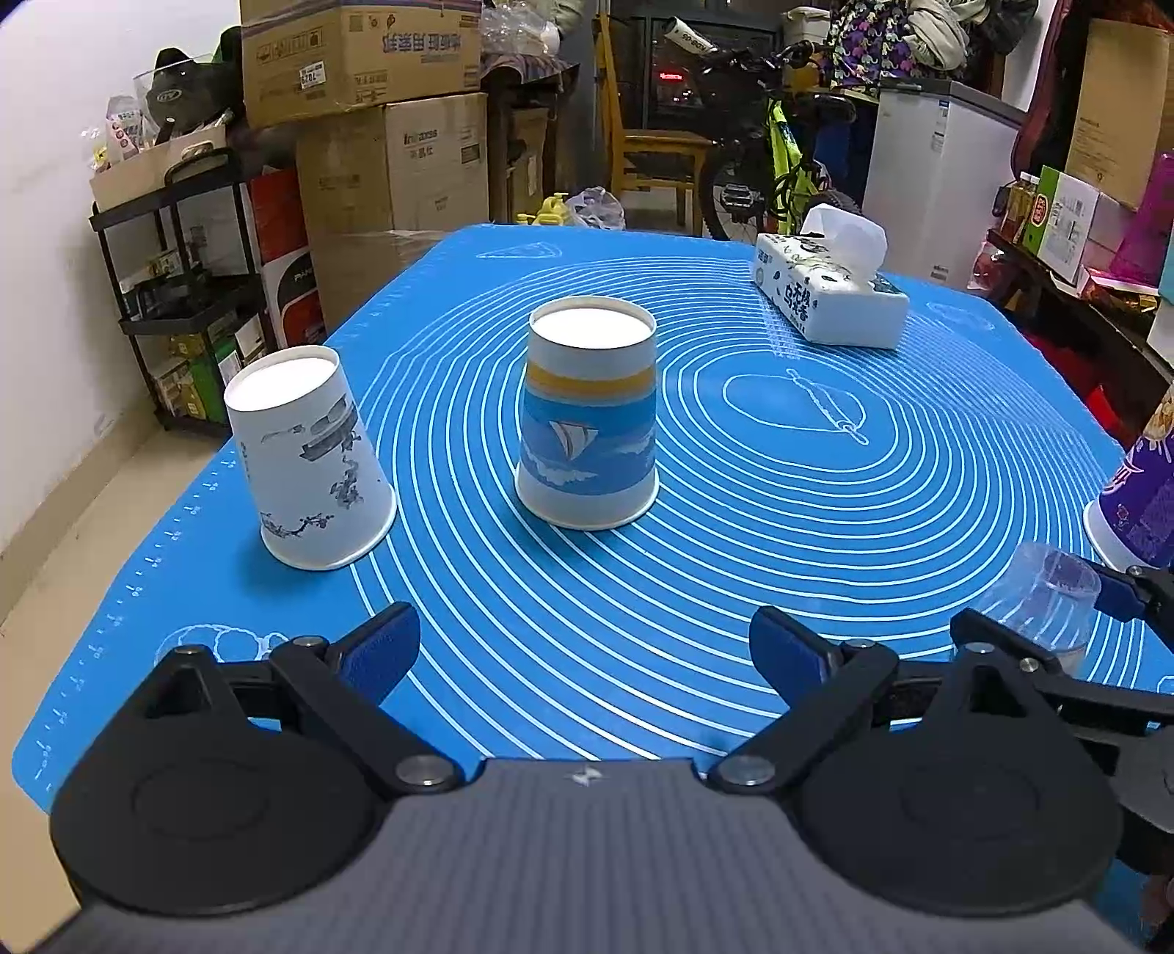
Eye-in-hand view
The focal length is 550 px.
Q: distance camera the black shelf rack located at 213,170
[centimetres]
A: About 68.2 cm.
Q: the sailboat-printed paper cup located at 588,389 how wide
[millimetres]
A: About 53 mm.
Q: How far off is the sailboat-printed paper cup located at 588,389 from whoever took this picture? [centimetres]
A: About 19.8 cm.
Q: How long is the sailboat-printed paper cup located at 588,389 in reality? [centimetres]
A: About 9.7 cm.
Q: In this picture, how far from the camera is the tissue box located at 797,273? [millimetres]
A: About 376 mm.
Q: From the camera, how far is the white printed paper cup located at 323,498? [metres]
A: About 0.194 m.
